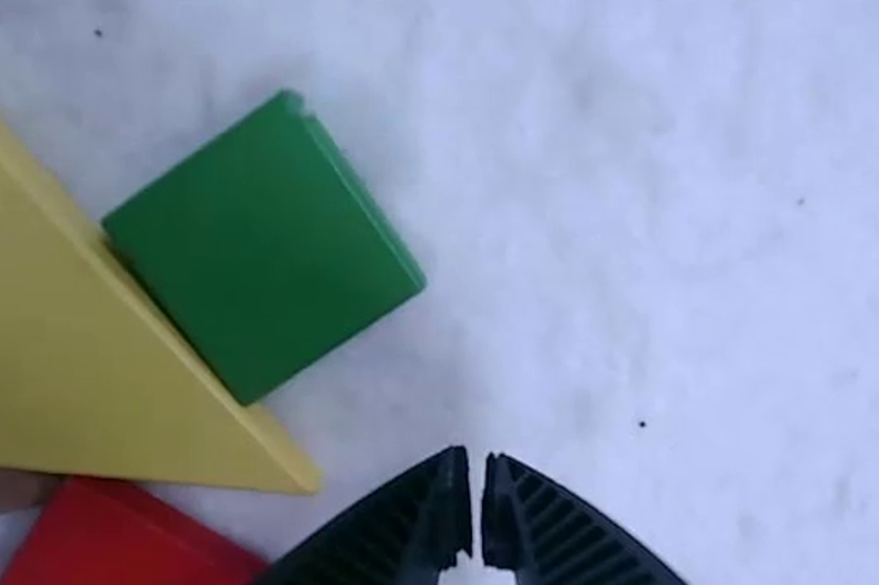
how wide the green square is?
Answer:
Maybe 37 millimetres.
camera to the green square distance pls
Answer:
Around 113 millimetres.
